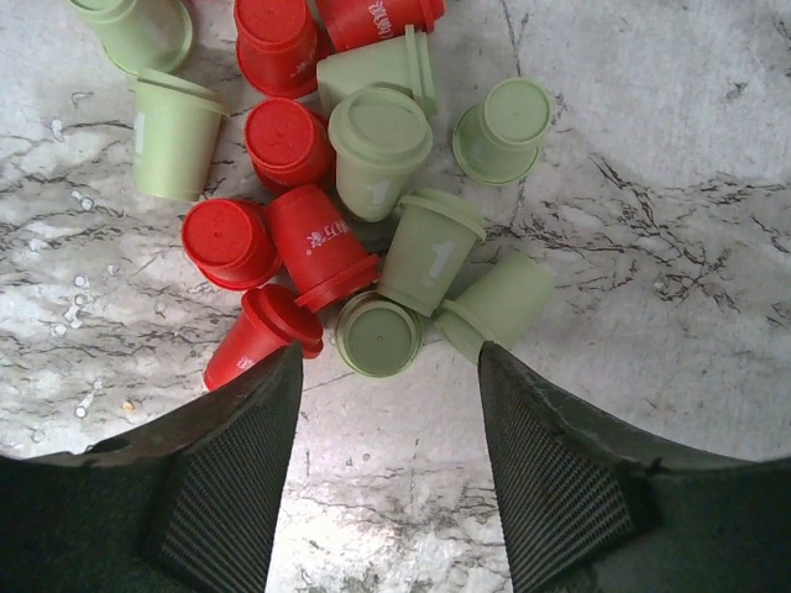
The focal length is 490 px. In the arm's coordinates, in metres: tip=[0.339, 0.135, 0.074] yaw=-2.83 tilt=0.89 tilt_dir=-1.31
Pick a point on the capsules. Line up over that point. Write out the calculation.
Capsules: pixel (360, 185)
Spot straight below the gripper: (379, 351)
Error right in the picture ≈ -0.006 m
Error up in the picture ≈ 0.060 m
Picture right, in the arm's axes = (cos(yaw), sin(yaw)) = (cos(-2.83), sin(-2.83)) = (-0.952, -0.307)
Picture up, in the arm's axes = (-sin(yaw), cos(yaw)) = (0.307, -0.952)
Move = error right × picture right + error up × picture up = -0.006 × (-0.952, -0.307) + 0.060 × (0.307, -0.952) = (0.024, -0.055) m
Target = tip + move = (0.339, 0.135) + (0.024, -0.055) = (0.363, 0.080) m
Length of the move = √(0.024² + (-0.055)²) = 0.060 m
Lined up already (within 0.02 m)? 0.060 ≥ 0.02, so no
